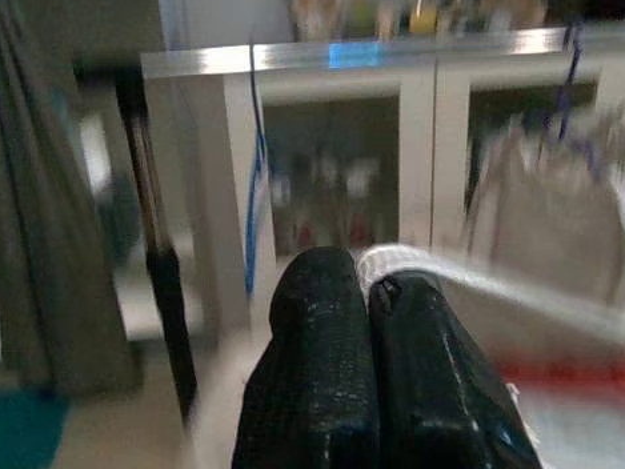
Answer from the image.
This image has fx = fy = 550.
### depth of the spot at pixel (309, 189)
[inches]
40.7 inches.

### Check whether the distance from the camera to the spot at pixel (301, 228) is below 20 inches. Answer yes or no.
No.

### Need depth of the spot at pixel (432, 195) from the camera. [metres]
1.011 metres.

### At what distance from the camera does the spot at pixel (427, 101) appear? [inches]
37.3 inches.

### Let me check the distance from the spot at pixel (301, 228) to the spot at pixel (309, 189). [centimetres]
7.9 centimetres.

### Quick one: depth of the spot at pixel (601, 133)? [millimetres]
549 millimetres.

